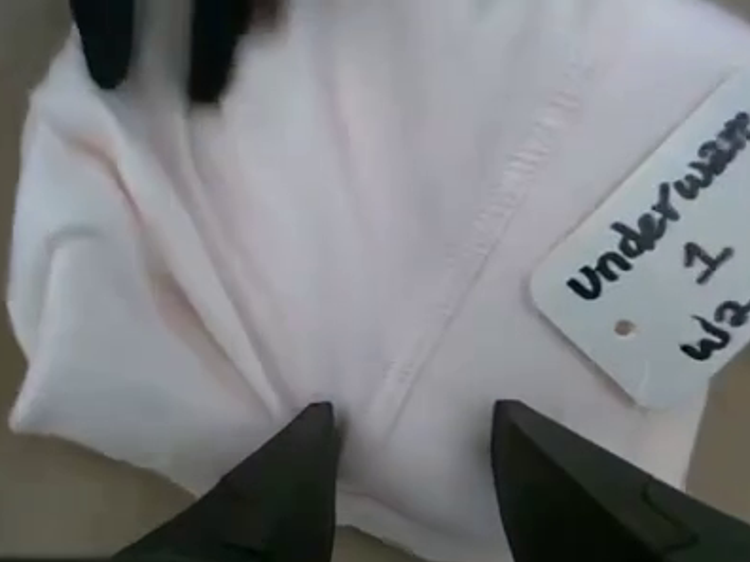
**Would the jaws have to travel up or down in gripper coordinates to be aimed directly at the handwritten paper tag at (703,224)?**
up

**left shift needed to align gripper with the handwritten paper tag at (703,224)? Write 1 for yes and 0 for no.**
0

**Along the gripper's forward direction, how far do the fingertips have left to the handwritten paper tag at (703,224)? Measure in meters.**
0.006

